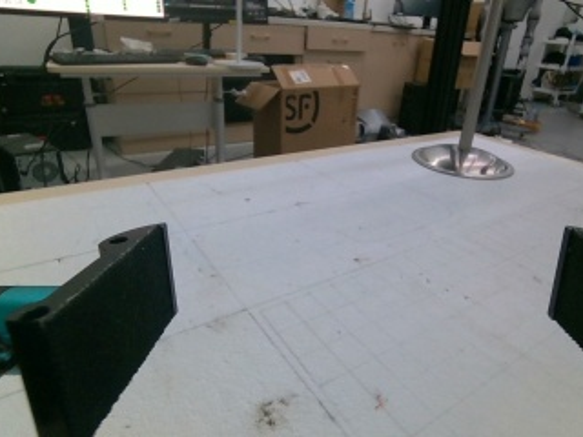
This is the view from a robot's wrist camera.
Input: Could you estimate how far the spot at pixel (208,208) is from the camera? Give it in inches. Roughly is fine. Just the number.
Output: 16
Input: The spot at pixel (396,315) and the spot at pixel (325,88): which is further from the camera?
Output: spot at pixel (325,88)
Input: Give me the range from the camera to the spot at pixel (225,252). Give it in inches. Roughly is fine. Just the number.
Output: 13
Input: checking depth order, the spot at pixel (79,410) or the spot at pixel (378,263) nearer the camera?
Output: spot at pixel (79,410)
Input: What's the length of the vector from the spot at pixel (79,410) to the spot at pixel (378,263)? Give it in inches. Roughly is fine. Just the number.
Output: 11
